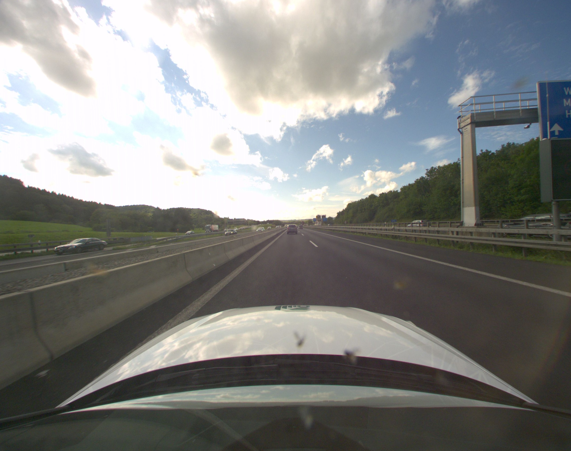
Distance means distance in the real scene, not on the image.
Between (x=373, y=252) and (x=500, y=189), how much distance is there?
3290 cm

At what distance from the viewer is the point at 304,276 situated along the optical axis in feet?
20.5

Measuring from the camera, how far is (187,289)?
209 inches

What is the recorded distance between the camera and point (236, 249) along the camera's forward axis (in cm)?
1141

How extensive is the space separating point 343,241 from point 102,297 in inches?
664

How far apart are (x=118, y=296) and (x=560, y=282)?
376 inches

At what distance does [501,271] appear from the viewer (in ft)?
21.3

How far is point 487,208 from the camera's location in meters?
33.2

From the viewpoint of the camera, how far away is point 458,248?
39.7ft

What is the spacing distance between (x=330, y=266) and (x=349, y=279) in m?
1.97

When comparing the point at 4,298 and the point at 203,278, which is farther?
the point at 203,278

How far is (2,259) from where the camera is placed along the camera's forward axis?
17.4 metres

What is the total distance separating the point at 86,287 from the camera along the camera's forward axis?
315 centimetres

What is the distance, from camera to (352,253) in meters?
11.1

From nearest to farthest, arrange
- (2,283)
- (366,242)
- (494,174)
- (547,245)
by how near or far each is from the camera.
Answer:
1. (2,283)
2. (547,245)
3. (366,242)
4. (494,174)

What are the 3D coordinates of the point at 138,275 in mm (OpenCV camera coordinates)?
(-2940, 988, 4151)

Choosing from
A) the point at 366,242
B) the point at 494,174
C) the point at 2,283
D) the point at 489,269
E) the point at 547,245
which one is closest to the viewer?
the point at 2,283

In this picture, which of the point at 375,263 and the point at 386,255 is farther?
the point at 386,255

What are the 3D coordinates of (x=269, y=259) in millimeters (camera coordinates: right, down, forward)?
(-894, 1588, 9780)

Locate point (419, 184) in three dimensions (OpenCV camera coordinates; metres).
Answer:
(33.20, -9.93, 54.65)

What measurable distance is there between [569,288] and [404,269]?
335 cm

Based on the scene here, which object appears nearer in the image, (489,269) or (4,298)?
(4,298)

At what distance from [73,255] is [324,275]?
78.6ft
